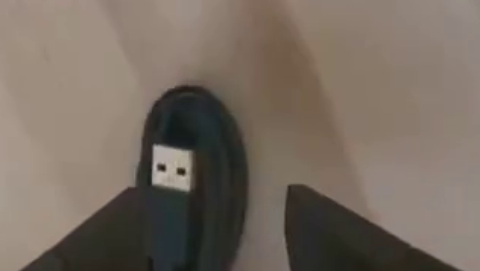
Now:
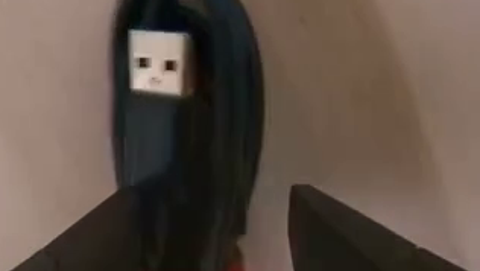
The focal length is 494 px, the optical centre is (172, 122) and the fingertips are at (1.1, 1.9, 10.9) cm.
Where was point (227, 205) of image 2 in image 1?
[215, 265]
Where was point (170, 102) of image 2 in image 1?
[180, 195]
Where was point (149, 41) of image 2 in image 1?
[166, 154]
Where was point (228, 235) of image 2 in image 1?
out of view
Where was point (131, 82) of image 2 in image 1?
[152, 179]
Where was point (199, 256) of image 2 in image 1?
out of view
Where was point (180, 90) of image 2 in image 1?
[187, 187]
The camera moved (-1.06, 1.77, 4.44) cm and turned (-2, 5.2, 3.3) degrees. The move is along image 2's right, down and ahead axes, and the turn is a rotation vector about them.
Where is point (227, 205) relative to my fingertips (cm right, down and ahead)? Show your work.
Same point in image 1: (215, 265)
Lens distortion: small
Without the rotation = (215, 265) rotated by (2, -5.2, -3.3) degrees = (177, 245)
Parallax in x = 177 - 227 = -50 px
Pixels from centre = 177 - 172 = 5 px
Depth = (focal length * move right - pixels from centre * move ahead) / parallax = (494 * (-1.06) - 5 * 4.44) / (-50) = (-523.64 - 22.2) / (-50) = -545.84 / (-50) = 10.9 cm
Right of the camera = (x - centre x) * depth / focal length = (227 - 172) * 10.9 / 494 = 1.2 cm
Down from the camera = (y - centre y) * depth / focal length = (205 - 122) * 10.9 / 494 = 1.8 cm
Offset = (right, down, depth) - fingertips = (1.2, 1.8, 10.9) - (1.1, 1.9, 10.9) = (0.1, -0.1, 0.0) cm
Between the fingers? yes
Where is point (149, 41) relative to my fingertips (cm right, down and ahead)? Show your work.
Same point in image 1: (166, 154)
Lens distortion: small
Without the rotation = (166, 154) rotated by (2, -5.2, -3.3) degrees = (122, 138)
Parallax in y = 138 - 41 = 97 px
Pixels from centre = 138 - 122 = 16 px
Depth = (focal length * move down - pixels from centre * move ahead) / parallax = (494 * 1.77 - 16 * 4.44) / 97 = (874.38 - 71.04) / 97 = 803.34 / 97 = 8.3 cm
Right of the camera = (x - centre x) * depth / focal length = (149 - 172) * 8.3 / 494 = -0.4 cm
Down from the camera = (y - centre y) * depth / focal length = (41 - 122) * 8.3 / 494 = -1.4 cm
Offset = (right, down, depth) - fingertips = (-0.4, -1.4, 8.3) - (1.1, 1.9, 10.9) = (-1.5, -3.3, -2.6) cm
Between the fingers? no
